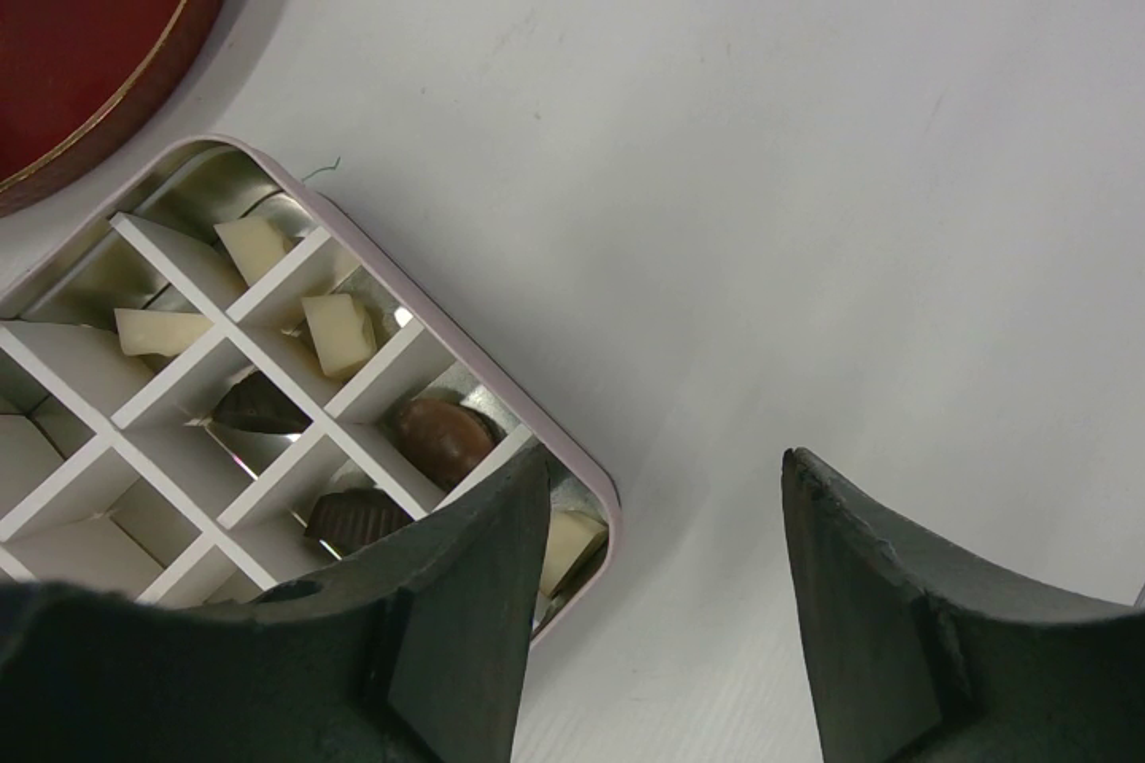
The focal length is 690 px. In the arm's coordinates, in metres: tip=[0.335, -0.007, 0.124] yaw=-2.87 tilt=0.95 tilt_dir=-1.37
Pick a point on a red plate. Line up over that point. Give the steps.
Red plate: pixel (96, 54)
Spot straight below the gripper: (638, 444)
Offset right in the picture ~ -0.197 m
Offset up in the picture ~ 0.142 m
Picture right, in the arm's axes = (cos(yaw), sin(yaw)) = (cos(-2.87), sin(-2.87)) = (-0.963, -0.268)
Picture up, in the arm's axes = (-sin(yaw), cos(yaw)) = (0.268, -0.963)
Move = offset right * picture right + offset up * picture up = -0.197 * (-0.963, -0.268) + 0.142 * (0.268, -0.963) = (0.228, -0.084) m
Goal = tip + move = (0.335, -0.007) + (0.228, -0.084) = (0.563, -0.091) m
Length of the move = sqrt(0.228**2 + (-0.084)**2) = 0.243 m
Lined up before moving (within 0.02 m)? 0.243 >= 0.02, so no
